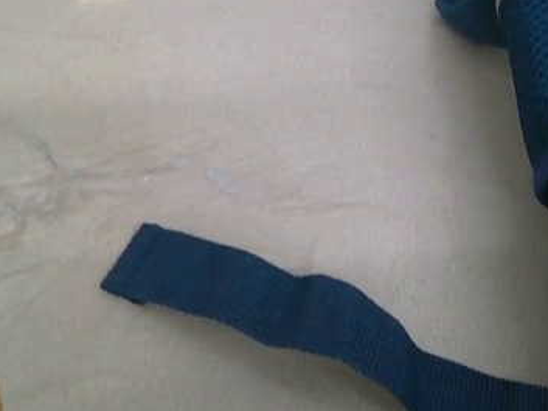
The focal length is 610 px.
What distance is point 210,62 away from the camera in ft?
0.749

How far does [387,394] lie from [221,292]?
5.1 cm

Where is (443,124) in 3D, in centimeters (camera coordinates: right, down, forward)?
(6.0, -2.8, 21.1)

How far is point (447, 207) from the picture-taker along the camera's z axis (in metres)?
0.193

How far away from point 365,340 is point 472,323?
34 mm

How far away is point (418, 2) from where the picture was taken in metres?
0.251

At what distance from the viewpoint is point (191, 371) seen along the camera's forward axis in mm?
161

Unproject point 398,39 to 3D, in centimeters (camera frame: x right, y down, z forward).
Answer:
(5.0, -6.6, 23.7)

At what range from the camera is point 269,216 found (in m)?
0.188

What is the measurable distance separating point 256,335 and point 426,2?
0.165m

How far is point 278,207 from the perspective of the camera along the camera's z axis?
0.190m

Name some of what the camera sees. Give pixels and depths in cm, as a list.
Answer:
- loose navy webbing strap [325, 326]: 16.2 cm

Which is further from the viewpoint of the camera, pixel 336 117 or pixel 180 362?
pixel 336 117

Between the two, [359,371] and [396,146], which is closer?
[359,371]

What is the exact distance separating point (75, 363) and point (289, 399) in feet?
0.184

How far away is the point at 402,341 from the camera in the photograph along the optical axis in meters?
0.162

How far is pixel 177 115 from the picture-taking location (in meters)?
0.212
